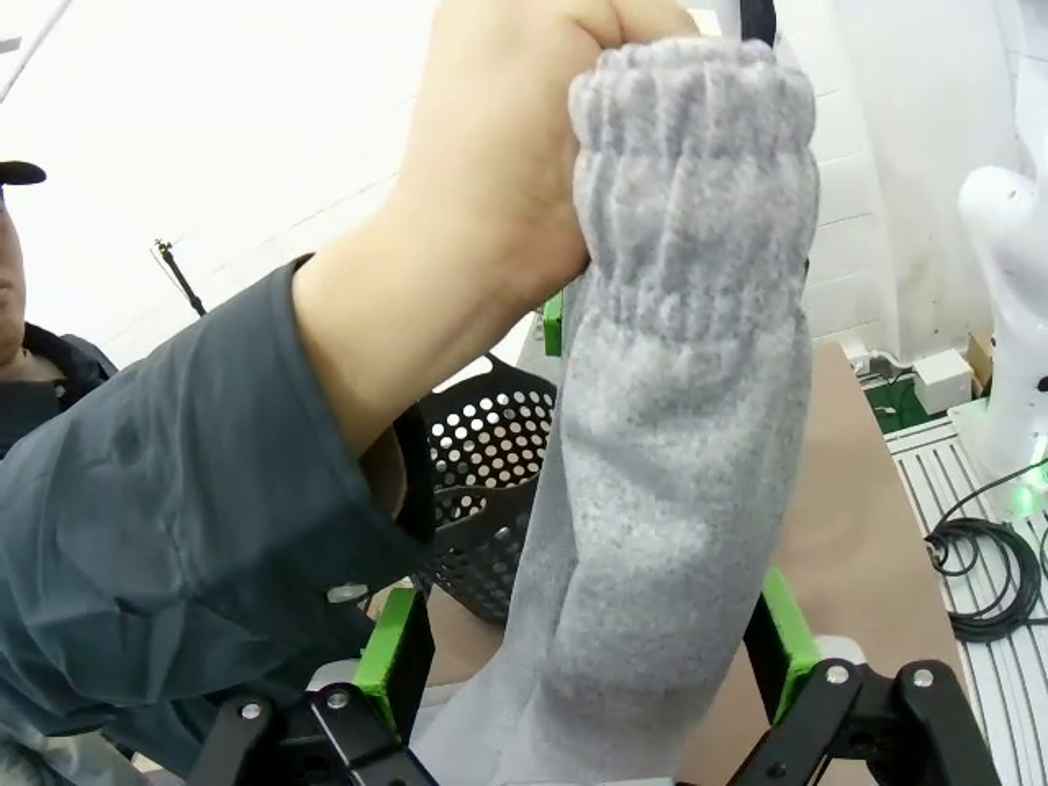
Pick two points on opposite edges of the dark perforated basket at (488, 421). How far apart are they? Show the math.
True size ~ 26.2 cm
Opposite edges: (445, 588), (499, 361)
Apparent size = sqrt((499 - 445)**2 + (588 - 361)**2) = 233 px
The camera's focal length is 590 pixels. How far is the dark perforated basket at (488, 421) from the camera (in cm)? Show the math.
Depth = focal length * true size / apparent size = 590 * 26.2 / 233 = 66.3 cm
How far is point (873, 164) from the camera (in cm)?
137.1
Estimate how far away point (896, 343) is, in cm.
166.1
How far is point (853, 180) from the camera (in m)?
1.41
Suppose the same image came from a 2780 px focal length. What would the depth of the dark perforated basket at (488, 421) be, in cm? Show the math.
Depth = focal length * true size / apparent size = 2780 * 26.2 / 233 = 312.6 cm
